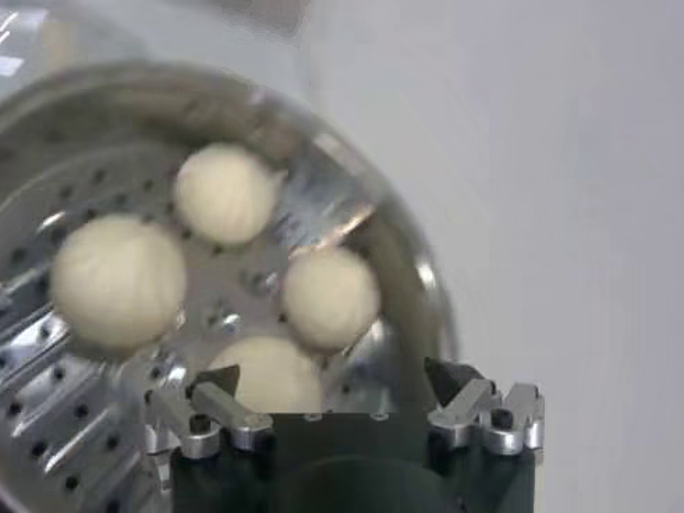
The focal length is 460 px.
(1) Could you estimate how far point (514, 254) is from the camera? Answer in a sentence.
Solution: From the lens, point (514, 254) is about 48.0 cm away.
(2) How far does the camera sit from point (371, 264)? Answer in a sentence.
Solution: In camera coordinates, point (371, 264) has a depth of 35.8 cm.
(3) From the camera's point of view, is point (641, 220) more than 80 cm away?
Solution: no
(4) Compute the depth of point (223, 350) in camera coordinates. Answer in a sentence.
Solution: Point (223, 350) lies at roughly 28.6 cm from the camera.
